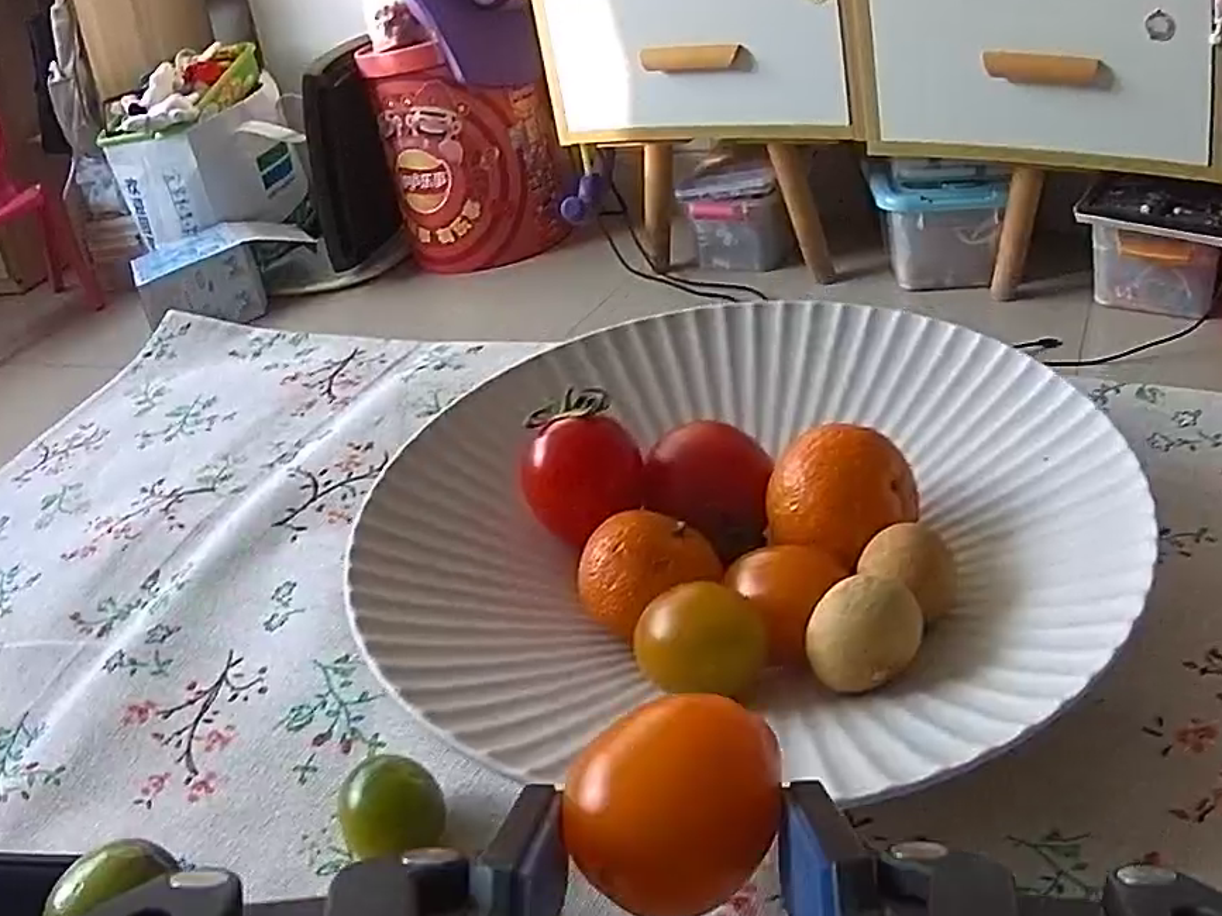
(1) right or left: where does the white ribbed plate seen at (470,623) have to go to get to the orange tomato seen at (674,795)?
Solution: right
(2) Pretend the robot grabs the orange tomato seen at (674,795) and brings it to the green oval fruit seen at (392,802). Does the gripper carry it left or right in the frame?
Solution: left
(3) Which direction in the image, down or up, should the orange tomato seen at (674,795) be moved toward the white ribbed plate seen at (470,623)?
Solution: up
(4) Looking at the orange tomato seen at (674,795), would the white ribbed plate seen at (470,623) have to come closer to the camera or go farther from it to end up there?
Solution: closer
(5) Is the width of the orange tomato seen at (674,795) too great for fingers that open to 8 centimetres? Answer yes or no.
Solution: no
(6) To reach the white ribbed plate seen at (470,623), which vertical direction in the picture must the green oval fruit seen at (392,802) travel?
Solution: up
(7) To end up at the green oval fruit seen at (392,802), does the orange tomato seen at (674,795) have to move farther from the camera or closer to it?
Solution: farther
